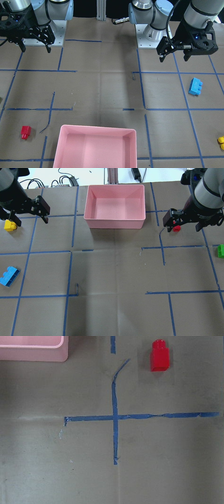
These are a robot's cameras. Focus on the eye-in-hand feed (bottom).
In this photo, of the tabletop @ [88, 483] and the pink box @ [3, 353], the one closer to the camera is the pink box.
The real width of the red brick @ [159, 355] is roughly 1.4 inches.
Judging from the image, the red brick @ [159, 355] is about 2.4 inches long.
